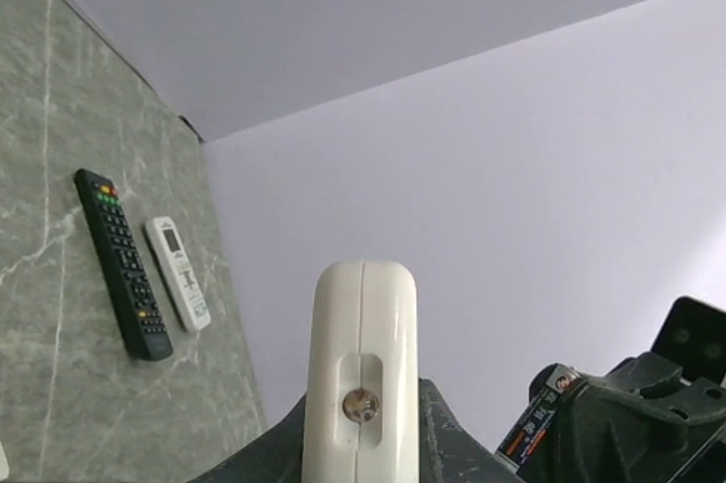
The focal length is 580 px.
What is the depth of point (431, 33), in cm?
84.8
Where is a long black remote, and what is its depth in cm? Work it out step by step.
Pixel: (141, 322)
Edges: (85, 169), (154, 358)
Size in the image = √((154 - 85)² + (358 - 169)²) = 201 px
Actual size ≈ 18.5 cm
Depth = focal length × actual size / size in the image = 580 × 18.5 / 201 = 53.4 cm
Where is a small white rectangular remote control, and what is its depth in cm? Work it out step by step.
Pixel: (163, 240)
Edges: (155, 218), (200, 328)
Size in the image = √((200 - 155)² + (328 - 218)²) = 119 px
Actual size ≈ 12.9 cm
Depth = focal length × actual size / size in the image = 580 × 12.9 / 119 = 62.9 cm
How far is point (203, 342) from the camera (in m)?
0.701
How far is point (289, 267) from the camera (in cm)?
89.9
